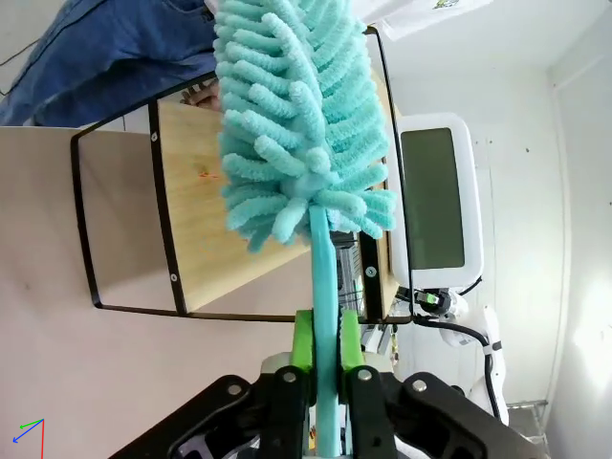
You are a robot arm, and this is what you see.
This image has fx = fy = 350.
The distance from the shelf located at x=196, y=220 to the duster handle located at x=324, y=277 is 22.6 centimeters.
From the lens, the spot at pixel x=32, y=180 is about 29.2 centimeters away.
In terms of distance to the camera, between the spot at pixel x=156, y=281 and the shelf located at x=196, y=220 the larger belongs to the spot at pixel x=156, y=281.
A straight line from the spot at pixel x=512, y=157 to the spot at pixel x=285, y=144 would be 334.8 centimeters long.
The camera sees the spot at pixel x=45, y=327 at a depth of 29.5 centimeters.
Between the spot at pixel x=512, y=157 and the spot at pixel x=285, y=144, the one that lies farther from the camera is the spot at pixel x=512, y=157.
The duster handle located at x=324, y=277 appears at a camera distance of 13.4 centimeters.
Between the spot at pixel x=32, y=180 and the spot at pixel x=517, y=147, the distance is 341.2 centimeters.
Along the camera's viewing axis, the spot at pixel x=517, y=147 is 273.6 centimeters out.
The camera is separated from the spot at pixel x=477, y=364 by 330.1 centimeters.
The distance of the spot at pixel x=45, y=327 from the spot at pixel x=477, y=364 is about 393.4 centimeters.
